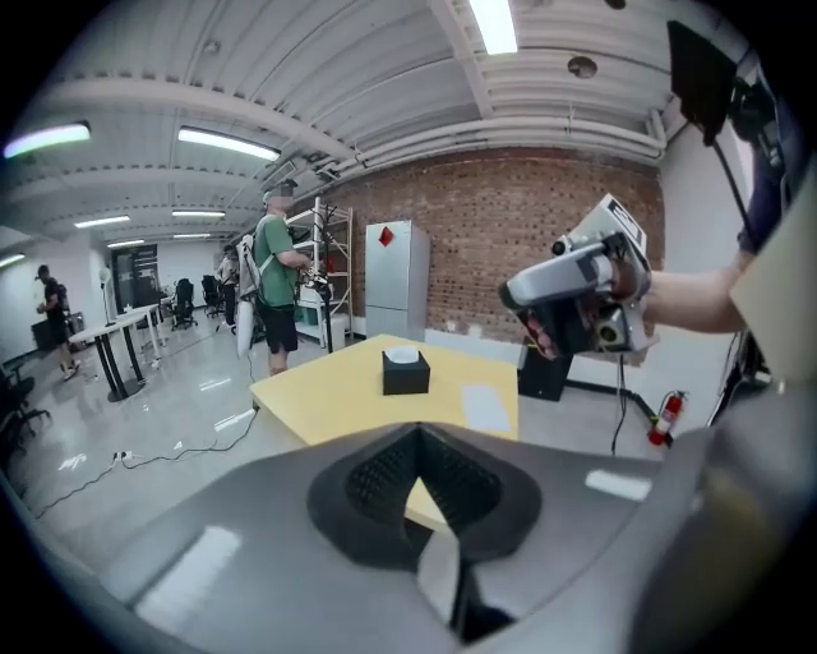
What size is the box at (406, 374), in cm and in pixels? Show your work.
Physical size ≈ 12.8 cm
Endpoints: (405, 345), (407, 394)
Size in the image = √((407 − 405)² + (394 − 345)²) = 49 px
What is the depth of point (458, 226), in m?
1.951
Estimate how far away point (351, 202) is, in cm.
254.1
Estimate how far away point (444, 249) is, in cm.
208.5
